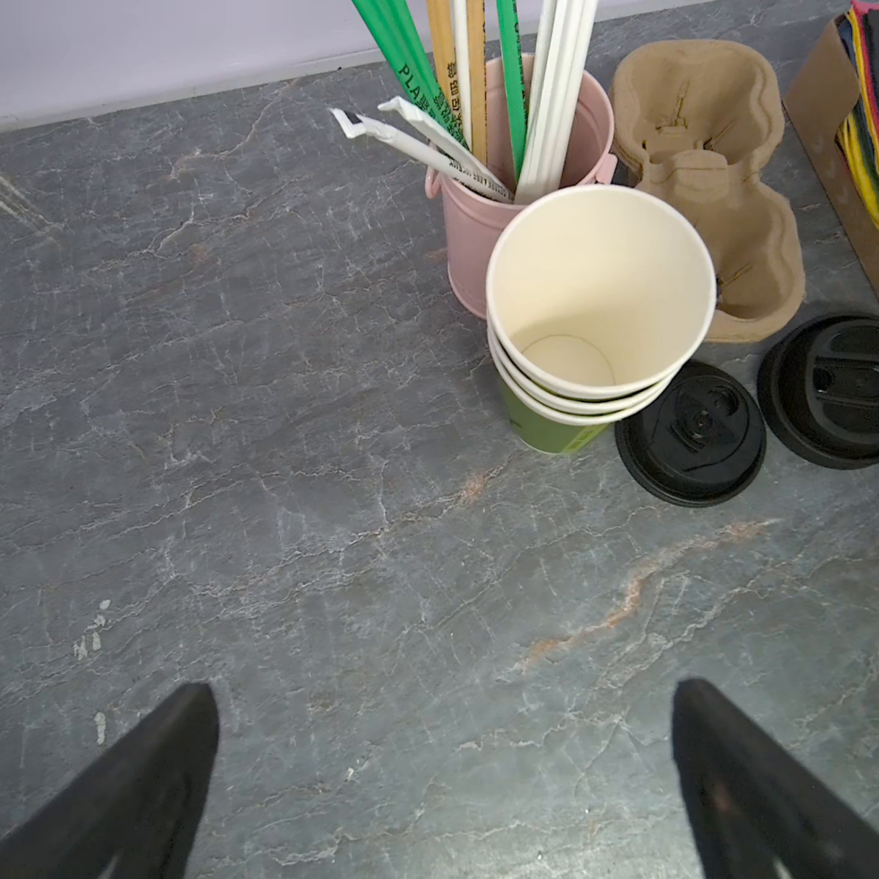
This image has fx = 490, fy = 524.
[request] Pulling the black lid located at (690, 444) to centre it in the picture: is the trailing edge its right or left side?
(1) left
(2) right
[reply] (2)
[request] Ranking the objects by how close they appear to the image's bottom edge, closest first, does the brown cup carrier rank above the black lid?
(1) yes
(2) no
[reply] (2)
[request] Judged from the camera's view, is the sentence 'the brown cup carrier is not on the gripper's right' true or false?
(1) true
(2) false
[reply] (2)
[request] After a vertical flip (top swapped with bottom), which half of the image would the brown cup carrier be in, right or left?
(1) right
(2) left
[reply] (1)
